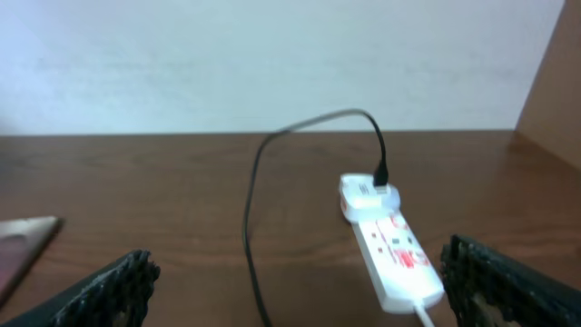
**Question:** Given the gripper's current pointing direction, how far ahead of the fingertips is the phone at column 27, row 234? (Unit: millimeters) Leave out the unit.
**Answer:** 214

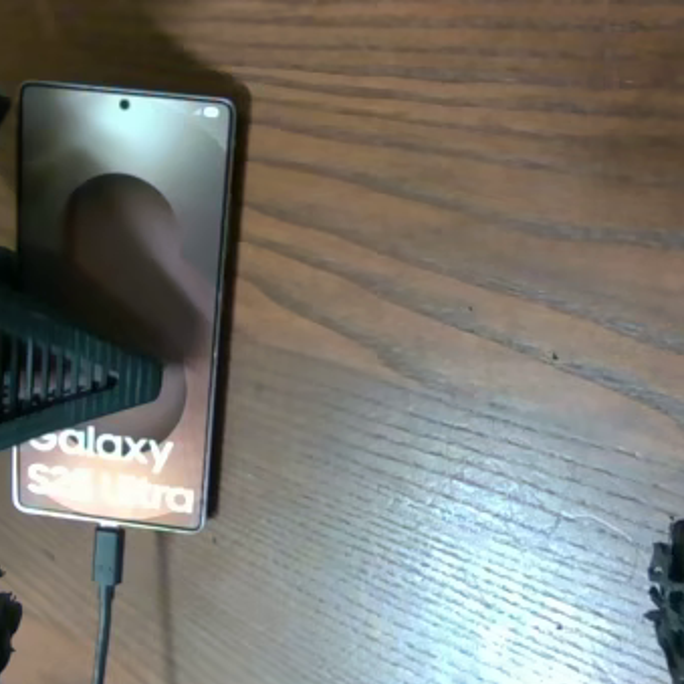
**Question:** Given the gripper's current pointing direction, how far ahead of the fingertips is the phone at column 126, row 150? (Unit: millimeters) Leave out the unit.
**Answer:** 169

